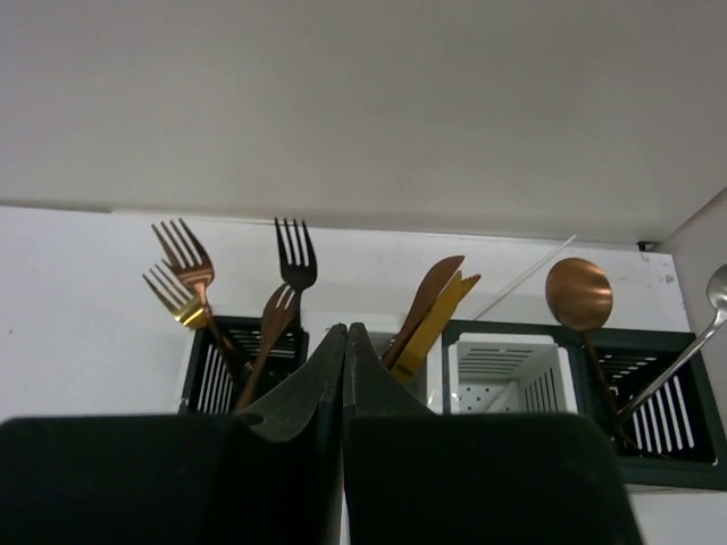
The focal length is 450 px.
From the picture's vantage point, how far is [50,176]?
0.487 m

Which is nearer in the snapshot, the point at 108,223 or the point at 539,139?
the point at 539,139

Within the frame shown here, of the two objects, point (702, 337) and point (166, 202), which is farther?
point (166, 202)

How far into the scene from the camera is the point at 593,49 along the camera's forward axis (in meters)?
0.312

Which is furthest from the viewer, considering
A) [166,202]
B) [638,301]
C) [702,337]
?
[166,202]

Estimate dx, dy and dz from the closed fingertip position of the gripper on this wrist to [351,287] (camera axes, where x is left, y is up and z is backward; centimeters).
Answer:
(1.0, 0.6, -34.1)

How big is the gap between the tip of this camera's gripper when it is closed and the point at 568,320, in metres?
0.217

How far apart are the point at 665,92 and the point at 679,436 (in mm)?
258

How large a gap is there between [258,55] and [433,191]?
0.218 m

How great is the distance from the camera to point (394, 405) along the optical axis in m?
0.081

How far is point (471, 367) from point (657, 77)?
0.264 m

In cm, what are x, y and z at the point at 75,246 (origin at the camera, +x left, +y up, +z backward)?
(33.8, 3.4, -51.8)

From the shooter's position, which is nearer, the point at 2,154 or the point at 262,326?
the point at 262,326

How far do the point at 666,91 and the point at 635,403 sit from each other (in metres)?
0.238

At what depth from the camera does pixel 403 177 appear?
17.82 inches

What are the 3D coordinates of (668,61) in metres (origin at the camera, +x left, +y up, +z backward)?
(-0.216, 0.153, -0.317)

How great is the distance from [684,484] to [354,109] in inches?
14.12

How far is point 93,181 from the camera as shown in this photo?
0.490m

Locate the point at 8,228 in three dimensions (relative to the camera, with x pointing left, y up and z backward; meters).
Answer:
(0.427, 0.056, -0.531)

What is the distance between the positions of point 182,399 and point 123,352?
0.644 ft

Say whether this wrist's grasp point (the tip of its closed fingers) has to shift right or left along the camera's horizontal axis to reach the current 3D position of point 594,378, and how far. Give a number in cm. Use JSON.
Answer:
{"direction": "right", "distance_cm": 17.7}

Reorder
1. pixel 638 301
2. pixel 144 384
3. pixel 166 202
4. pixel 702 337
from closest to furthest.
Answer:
pixel 702 337
pixel 144 384
pixel 638 301
pixel 166 202

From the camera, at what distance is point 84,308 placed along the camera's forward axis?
484 millimetres

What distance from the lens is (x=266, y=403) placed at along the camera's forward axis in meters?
0.083

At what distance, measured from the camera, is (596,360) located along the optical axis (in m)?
0.322

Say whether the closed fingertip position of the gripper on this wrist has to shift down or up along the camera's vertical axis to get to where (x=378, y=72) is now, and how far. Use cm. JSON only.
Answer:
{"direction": "up", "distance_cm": 17.5}

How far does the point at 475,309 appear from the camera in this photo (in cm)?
47.8
